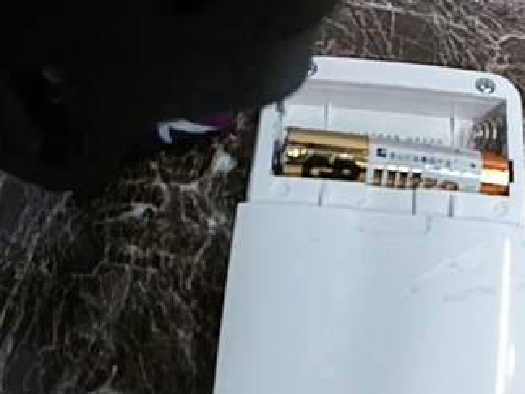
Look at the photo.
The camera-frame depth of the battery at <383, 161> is 0.100m.
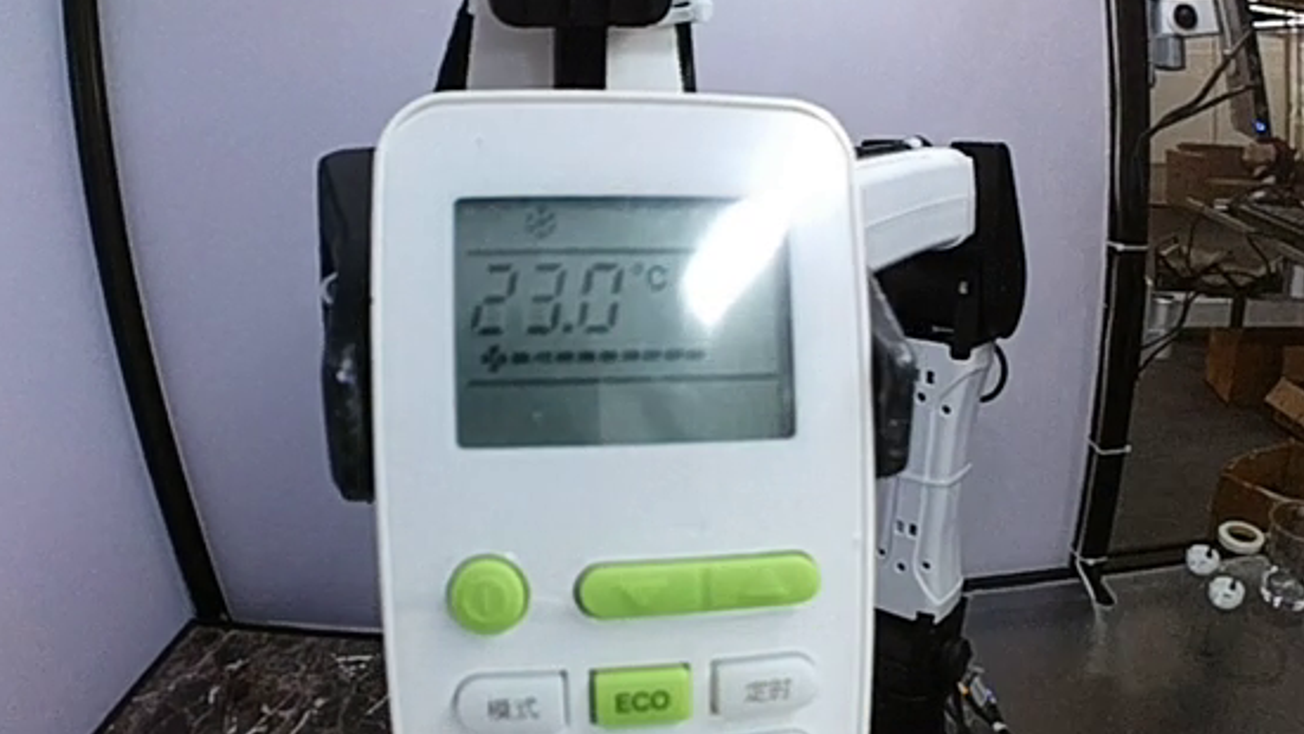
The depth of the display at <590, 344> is 0.085m.
